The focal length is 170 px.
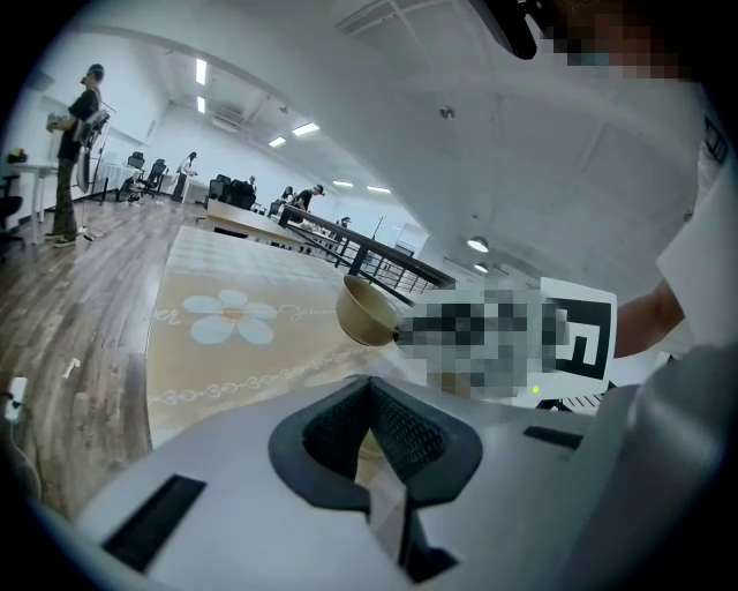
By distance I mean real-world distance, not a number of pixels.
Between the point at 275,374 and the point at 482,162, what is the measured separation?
153.08 inches

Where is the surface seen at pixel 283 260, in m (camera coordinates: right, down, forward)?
(-0.366, -0.138, 0.715)

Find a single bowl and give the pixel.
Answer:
(369, 313)

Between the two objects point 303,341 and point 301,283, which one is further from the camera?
point 301,283

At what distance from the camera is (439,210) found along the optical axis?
12.806 ft

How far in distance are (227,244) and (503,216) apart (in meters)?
4.899

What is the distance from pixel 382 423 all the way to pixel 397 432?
0.043 ft

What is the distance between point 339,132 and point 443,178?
2221mm

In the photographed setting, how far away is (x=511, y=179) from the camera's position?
90.60 inches

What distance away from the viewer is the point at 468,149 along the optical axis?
7.351 feet

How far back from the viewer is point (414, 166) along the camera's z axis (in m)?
2.722

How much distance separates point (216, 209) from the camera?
1115mm

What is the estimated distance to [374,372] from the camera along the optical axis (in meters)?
0.335

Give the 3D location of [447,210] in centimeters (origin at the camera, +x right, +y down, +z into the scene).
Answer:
(203.4, -204.0, 393.2)

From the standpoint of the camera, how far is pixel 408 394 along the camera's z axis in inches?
3.34

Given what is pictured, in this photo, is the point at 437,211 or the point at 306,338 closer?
the point at 306,338

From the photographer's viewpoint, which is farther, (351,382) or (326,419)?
(351,382)

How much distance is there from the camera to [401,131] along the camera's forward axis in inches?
82.04
